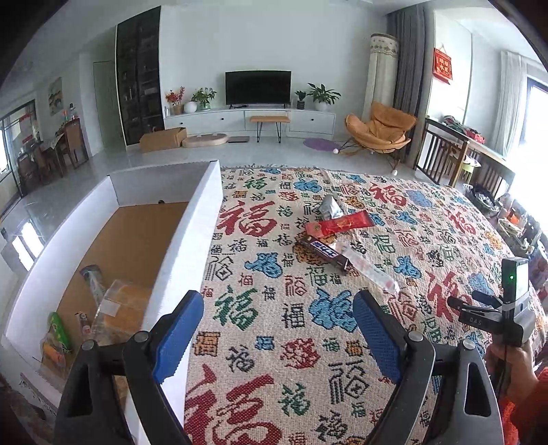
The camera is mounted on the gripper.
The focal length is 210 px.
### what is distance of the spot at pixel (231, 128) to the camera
approximately 2.498 m

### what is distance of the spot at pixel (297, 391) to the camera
approximately 0.196 m

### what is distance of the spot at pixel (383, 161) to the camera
approximately 2.109 m

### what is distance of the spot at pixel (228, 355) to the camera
approximately 0.227 m

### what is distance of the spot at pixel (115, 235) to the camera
approximately 0.367 m

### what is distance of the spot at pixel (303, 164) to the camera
approximately 1.936 m

